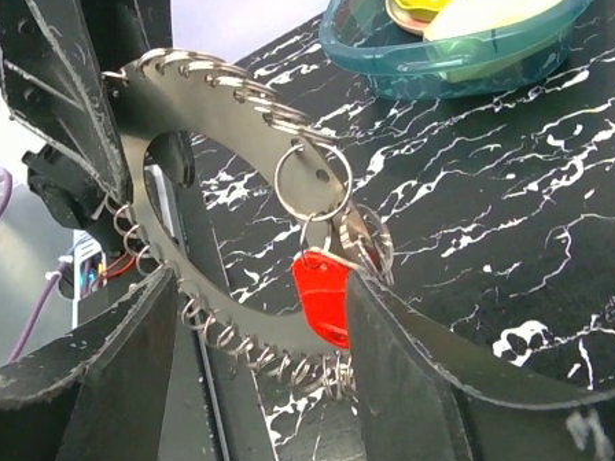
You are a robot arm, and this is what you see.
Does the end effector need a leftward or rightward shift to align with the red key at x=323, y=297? right
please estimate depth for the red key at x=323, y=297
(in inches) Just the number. 6.7
